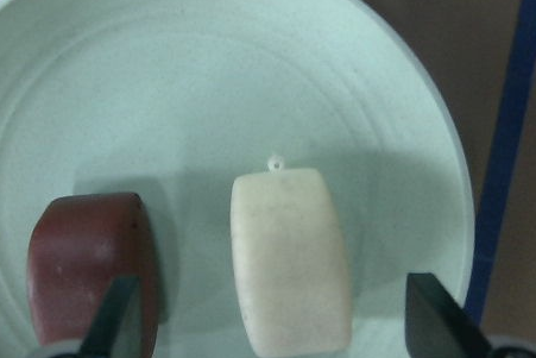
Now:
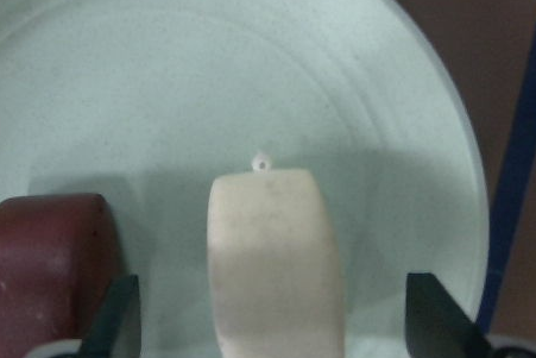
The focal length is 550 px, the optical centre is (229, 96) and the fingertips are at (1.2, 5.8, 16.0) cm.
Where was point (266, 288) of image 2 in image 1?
[283, 267]
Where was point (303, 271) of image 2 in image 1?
[314, 253]
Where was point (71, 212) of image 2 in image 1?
[113, 208]
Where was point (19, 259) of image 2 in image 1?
[70, 248]
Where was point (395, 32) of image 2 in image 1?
[387, 49]
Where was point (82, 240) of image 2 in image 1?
[124, 232]
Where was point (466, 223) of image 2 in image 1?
[455, 214]
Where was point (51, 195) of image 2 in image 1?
[94, 195]
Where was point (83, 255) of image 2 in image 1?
[125, 244]
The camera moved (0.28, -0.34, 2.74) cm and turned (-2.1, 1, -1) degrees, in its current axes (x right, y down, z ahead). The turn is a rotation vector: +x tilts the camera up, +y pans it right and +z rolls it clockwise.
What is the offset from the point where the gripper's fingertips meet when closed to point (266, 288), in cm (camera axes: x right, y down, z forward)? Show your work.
Same point in image 1: (283, 267)
Lens distortion: small
With the camera's turn undone = (283, 267) rotated by (2.1, -1, 1) degrees = (270, 246)
Disparity in y = 246 - 288 = -42 px
Pixels from centre = 246 - 96 = 150 px
Depth = (focal length · move down - pixels from centre · move ahead) / disparity = (550 · (-0.34) - 150 · 2.74) / (-42) = (-187 - 411) / (-42) = -598 / (-42) = 14.2 cm
Right of the camera = (x - centre x) · depth / focal length = (266 - 229) · 14.2 / 550 = 1.0 cm
Down from the camera = (y - centre y) · depth / focal length = (288 - 96) · 14.2 / 550 = 5.0 cm
Offset = (right, down, depth) - fingertips = (1.0, 5.0, 14.2) - (1.2, 5.8, 16.0) = (-0.2, -0.8, -1.8) cm
If I closed now, would that point be between the fingertips? maybe
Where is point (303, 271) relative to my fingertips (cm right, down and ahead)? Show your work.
Same point in image 1: (314, 253)
Lens distortion: small
With the camera's turn undone = (314, 253) rotated by (2.1, -1, 1) degrees = (301, 232)
Disparity in y = 232 - 271 = -39 px
Pixels from centre = 232 - 96 = 136 px
Depth = (focal length · move down - pixels from centre · move ahead) / disparity = (550 · (-0.34) - 136 · 2.74) / (-39) = (-187 - 372.64) / (-39) = -559.64 / (-39) = 14.3 cm
Right of the camera = (x - centre x) · depth / focal length = (303 - 229) · 14.3 / 550 = 1.9 cm
Down from the camera = (y - centre y) · depth / focal length = (271 - 96) · 14.3 / 550 = 4.5 cm
Offset = (right, down, depth) - fingertips = (1.9, 4.5, 14.3) - (1.2, 5.8, 16.0) = (0.7, -1.3, -1.7) cm
If I closed now, would that point be between the fingertips? maybe
